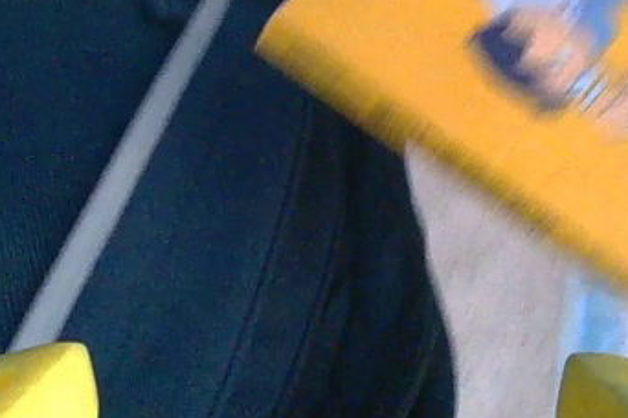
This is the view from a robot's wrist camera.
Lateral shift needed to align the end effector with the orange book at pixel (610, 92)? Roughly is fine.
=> Right: 8 centimeters
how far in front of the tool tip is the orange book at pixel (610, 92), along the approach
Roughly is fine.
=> Around 12 centimeters
